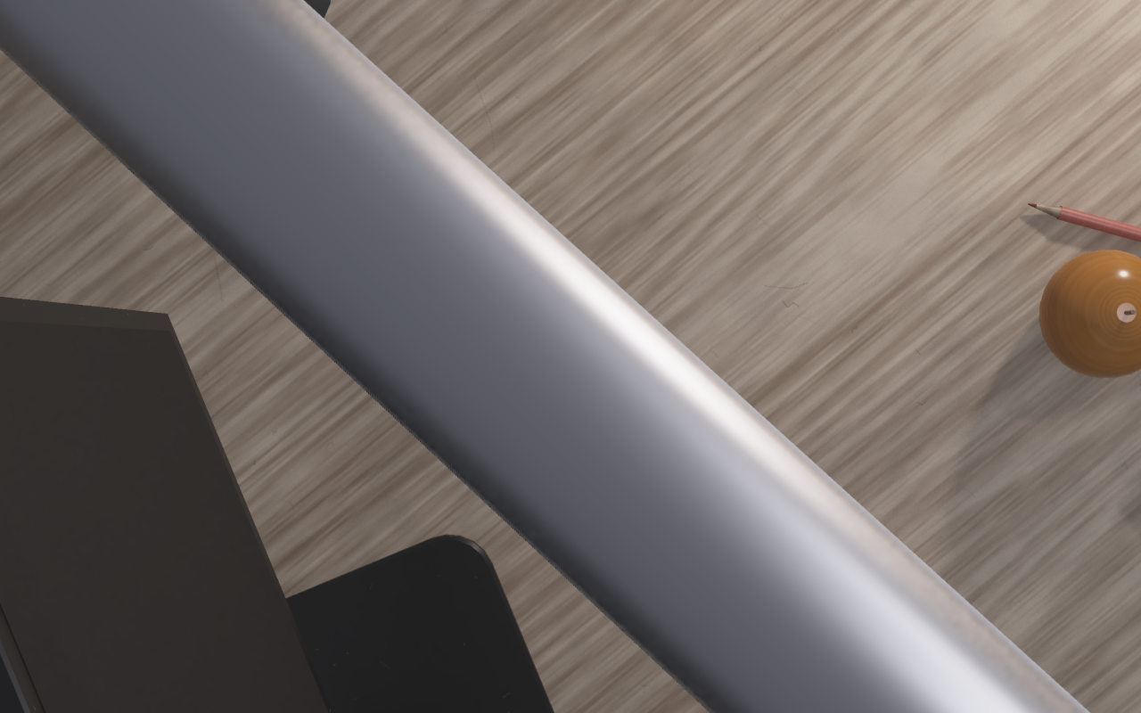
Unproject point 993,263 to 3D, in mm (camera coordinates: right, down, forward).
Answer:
(233, -51, 879)

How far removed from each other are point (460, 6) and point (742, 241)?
0.20 meters

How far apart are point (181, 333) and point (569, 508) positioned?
59.4cm

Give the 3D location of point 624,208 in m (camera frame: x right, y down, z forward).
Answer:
(0.030, -0.081, 0.879)

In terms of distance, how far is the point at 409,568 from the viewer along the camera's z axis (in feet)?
2.85

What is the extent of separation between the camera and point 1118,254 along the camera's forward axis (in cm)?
83.3

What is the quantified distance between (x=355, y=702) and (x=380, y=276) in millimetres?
583

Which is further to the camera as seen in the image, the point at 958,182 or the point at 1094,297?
the point at 958,182

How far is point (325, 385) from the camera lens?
0.88 metres

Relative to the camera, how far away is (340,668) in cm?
86.9

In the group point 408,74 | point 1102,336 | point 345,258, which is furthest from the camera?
point 408,74

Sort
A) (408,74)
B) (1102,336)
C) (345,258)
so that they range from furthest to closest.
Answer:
(408,74), (1102,336), (345,258)

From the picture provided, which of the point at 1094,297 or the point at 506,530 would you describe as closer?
the point at 1094,297

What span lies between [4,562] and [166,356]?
272mm

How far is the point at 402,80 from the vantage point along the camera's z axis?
2.882 ft

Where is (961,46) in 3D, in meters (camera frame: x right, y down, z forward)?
(0.215, -0.171, 0.879)

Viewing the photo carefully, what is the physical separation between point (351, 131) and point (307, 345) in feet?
1.82

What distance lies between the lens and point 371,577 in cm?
86.9

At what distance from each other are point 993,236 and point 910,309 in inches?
2.40

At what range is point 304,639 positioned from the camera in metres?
0.87

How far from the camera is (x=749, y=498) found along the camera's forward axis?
32.3 centimetres

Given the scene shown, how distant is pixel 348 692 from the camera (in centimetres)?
86.9

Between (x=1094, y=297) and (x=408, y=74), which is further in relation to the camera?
(x=408, y=74)
